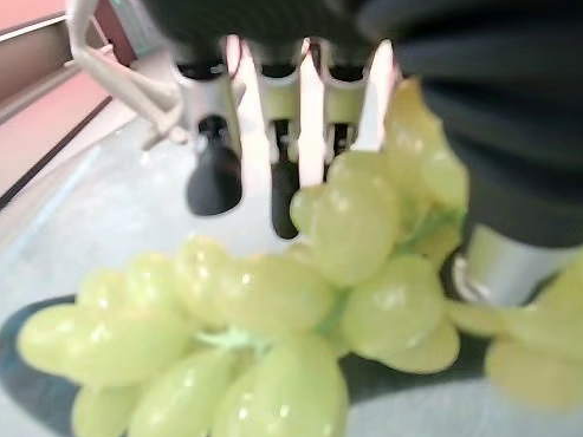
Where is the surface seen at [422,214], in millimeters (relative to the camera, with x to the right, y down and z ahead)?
(41, -1, 112)

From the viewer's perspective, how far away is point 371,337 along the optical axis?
0.342ft

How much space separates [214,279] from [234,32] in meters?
0.072

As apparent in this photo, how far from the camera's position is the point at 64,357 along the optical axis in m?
0.124

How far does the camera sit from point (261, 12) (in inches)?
3.23

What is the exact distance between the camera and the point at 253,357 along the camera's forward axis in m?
0.121

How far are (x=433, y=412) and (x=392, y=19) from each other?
0.380ft

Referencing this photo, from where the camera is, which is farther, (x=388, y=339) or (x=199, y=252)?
(x=199, y=252)

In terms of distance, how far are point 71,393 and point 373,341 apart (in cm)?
13.3

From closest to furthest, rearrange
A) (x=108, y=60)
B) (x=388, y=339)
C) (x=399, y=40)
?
(x=399, y=40)
(x=388, y=339)
(x=108, y=60)

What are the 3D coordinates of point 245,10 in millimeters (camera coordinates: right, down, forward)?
(-10, -44, 82)

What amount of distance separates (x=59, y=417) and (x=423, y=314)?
6.10 inches

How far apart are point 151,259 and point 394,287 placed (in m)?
0.089

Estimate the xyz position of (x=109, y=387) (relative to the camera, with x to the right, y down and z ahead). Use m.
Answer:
(-0.063, 0.059, 0.129)

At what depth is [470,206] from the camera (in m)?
0.072

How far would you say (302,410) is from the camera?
10.0cm

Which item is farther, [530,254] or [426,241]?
[426,241]

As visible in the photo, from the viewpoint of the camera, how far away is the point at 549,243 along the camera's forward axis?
6.5 cm

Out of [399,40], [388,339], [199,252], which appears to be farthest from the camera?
[199,252]

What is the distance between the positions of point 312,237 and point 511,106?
0.072 m

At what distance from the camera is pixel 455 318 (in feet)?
0.349

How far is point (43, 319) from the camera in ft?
0.442

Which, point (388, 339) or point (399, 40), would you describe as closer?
point (399, 40)
